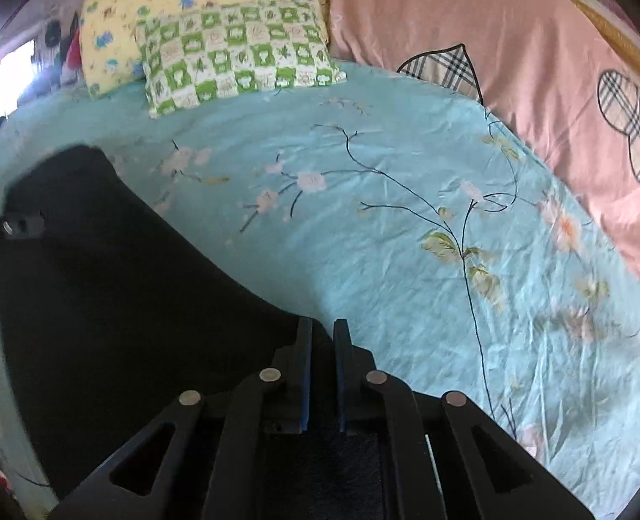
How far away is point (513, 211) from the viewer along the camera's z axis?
0.215 meters

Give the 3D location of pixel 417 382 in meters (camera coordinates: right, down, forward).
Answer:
(0.048, 0.061, 0.113)

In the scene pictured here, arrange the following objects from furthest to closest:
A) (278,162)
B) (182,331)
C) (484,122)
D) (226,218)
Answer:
1. (484,122)
2. (278,162)
3. (226,218)
4. (182,331)

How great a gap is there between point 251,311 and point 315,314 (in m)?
0.033

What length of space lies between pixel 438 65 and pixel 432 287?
41.0 centimetres

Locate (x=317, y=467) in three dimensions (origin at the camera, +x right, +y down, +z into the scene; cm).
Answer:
(-0.1, 8.3, 8.0)

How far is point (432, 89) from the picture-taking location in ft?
1.071

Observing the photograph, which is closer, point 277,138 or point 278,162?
point 278,162

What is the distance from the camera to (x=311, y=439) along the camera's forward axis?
0.085m

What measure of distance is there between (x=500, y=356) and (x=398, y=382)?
0.104 m

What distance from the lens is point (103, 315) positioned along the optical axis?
0.099 meters

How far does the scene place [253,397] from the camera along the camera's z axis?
64mm

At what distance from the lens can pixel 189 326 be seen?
10.7 centimetres

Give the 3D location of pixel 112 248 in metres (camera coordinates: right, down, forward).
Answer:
(-0.119, -0.006, 0.115)

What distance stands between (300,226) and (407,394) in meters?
0.123

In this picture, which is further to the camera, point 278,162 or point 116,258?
point 278,162

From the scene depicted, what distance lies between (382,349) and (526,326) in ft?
0.394

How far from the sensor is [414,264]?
0.157 meters

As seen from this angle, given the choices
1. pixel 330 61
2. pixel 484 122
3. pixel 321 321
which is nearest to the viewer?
pixel 321 321

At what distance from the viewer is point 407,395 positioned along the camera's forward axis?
65 millimetres

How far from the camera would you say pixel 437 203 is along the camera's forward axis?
0.201 metres

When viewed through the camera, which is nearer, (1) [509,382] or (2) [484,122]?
(1) [509,382]

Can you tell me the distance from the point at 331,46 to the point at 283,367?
0.587 metres
